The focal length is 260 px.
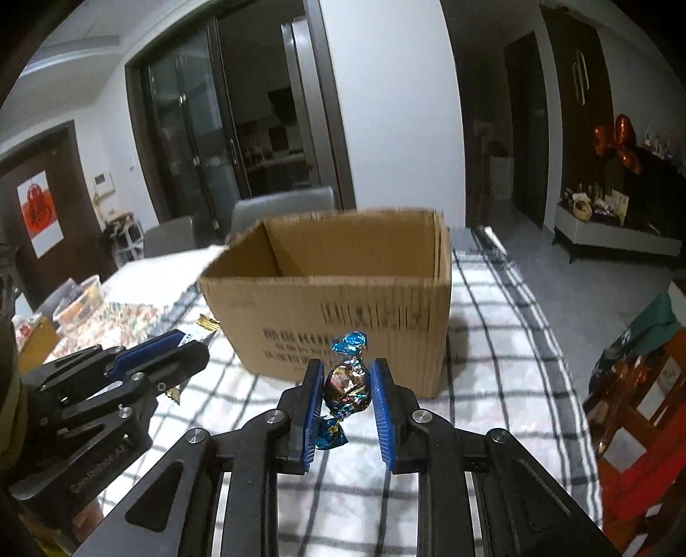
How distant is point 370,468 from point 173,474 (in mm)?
200

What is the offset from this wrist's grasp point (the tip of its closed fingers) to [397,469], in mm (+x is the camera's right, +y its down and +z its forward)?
(14, 15, -65)

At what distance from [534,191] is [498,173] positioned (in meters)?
0.671

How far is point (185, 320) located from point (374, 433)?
0.410 meters

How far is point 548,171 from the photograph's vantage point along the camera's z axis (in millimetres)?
1741

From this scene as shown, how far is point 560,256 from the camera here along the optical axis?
1657 mm

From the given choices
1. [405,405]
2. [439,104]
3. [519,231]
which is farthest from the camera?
[519,231]

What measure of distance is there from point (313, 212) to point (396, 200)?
0.759 m

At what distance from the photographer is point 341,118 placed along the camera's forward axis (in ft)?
3.596

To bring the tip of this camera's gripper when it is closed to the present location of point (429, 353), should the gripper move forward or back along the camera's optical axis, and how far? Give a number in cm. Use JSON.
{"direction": "forward", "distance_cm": 7.4}

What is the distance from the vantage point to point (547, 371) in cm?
23.6

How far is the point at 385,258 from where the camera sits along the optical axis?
32.3cm

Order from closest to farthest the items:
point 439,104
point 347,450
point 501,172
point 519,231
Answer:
point 347,450 → point 439,104 → point 519,231 → point 501,172

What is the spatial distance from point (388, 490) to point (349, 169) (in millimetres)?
1355

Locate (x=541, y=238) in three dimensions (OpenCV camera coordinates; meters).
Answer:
(1.811, -0.524, 1.930)

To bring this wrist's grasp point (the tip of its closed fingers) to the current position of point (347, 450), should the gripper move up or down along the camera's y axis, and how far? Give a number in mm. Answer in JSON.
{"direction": "down", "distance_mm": 111}

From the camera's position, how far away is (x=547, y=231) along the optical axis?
1.962 m

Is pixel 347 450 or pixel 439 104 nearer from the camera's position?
pixel 347 450

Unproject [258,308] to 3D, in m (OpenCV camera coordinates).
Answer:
(-0.078, 0.012, 0.224)

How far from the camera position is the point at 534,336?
0.282 m

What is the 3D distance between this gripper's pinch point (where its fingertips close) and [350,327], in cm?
7.9

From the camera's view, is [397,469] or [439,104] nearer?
[397,469]

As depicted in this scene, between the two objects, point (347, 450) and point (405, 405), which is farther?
point (347, 450)

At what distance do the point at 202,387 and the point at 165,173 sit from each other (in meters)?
2.001

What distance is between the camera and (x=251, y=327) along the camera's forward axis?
245mm

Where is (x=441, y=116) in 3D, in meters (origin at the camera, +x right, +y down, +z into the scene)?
(0.453, -0.851, 0.991)

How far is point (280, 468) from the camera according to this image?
0.212 ft
